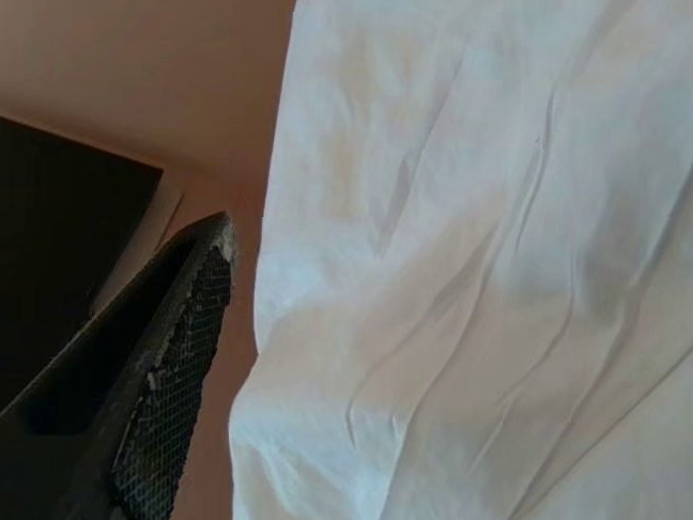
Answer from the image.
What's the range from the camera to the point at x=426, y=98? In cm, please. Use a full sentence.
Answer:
The camera is separated from the point at x=426, y=98 by 19cm.
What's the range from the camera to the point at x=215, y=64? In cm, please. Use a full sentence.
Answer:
The camera is separated from the point at x=215, y=64 by 218cm.
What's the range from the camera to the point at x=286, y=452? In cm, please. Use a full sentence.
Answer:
The camera is separated from the point at x=286, y=452 by 25cm.
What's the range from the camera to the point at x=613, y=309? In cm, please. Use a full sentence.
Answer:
The camera is separated from the point at x=613, y=309 by 13cm.
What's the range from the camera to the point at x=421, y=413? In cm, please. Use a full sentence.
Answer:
The camera is separated from the point at x=421, y=413 by 17cm.
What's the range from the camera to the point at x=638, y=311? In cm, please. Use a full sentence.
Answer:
The camera is separated from the point at x=638, y=311 by 12cm.
